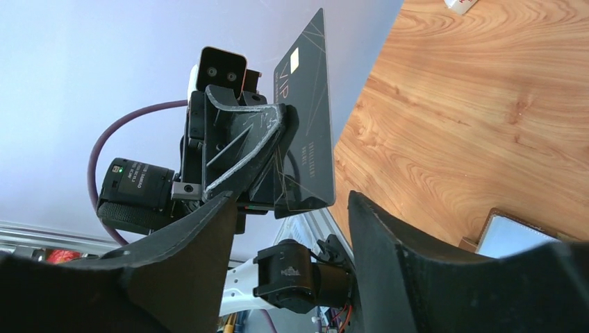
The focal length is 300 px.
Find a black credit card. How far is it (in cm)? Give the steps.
Location: (303, 173)
Endpoints: (303, 30), (304, 211)
Size in the image = √((304 − 303)² + (211 − 30)²) = 181 px
Actual size ≈ 8.4 cm
Distance from the camera = focal length × actual size / size in the image = 300 × 8.4 / 181 = 13.9 cm
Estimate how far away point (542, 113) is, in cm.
28.2
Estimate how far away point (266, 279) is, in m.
0.40
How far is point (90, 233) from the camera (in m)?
0.66
